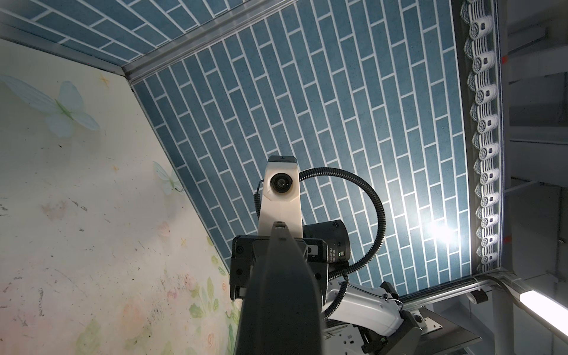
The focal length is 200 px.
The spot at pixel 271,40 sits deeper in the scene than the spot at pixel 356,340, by 12.1 cm.
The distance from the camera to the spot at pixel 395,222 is 68.4 cm.
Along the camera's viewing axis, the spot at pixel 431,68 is 54.3 cm out.
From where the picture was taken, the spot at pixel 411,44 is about 52.7 cm away.
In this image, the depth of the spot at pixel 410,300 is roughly 77.3 cm.
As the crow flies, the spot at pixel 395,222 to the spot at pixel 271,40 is 65.3 cm.
